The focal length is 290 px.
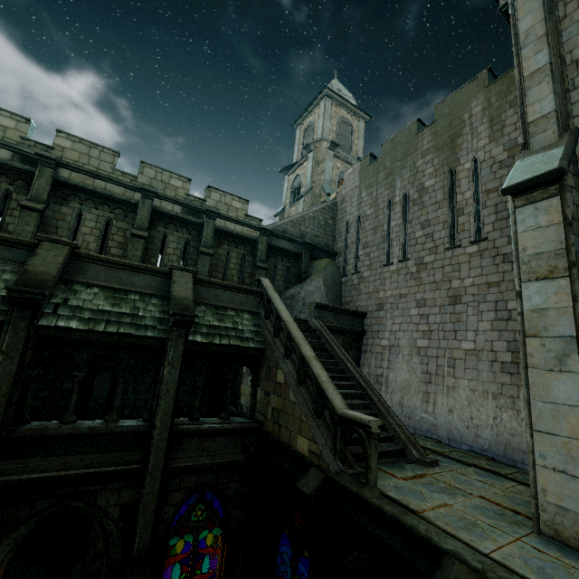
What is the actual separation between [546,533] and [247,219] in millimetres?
14444

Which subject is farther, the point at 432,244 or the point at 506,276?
the point at 432,244

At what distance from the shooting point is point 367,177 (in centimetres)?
1691

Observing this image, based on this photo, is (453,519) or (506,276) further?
(506,276)

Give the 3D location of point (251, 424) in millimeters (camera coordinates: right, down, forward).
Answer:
(-1199, 4318, 9242)

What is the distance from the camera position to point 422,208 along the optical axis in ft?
43.3

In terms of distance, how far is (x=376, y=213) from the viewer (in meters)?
15.7

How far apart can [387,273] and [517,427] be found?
306 inches

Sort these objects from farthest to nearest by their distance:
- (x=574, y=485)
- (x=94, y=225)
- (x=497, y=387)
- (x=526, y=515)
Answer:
(x=94, y=225)
(x=497, y=387)
(x=526, y=515)
(x=574, y=485)

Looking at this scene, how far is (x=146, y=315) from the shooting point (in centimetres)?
877

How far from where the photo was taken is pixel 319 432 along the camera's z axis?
23.0 ft

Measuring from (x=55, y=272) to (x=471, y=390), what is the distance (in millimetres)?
12678

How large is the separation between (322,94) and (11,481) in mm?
31144

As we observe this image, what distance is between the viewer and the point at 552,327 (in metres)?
4.97

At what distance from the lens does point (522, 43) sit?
6863mm

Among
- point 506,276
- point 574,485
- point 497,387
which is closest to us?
point 574,485

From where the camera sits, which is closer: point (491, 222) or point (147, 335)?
point (147, 335)

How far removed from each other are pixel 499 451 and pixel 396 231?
31.5ft

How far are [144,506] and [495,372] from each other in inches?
419

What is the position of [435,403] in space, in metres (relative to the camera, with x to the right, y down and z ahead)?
(5.16, 4.04, 10.22)

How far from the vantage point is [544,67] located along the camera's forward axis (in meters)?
6.36

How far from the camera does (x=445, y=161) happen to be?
1262 centimetres

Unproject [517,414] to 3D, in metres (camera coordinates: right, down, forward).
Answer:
(6.45, 3.55, 8.21)
